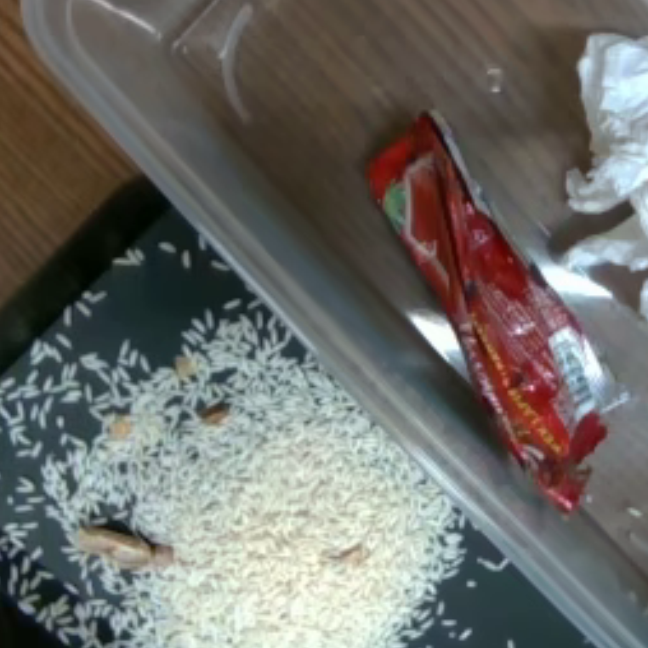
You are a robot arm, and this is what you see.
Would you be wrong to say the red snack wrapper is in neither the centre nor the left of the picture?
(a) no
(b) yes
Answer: a
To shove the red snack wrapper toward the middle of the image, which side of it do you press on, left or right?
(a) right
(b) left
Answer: a
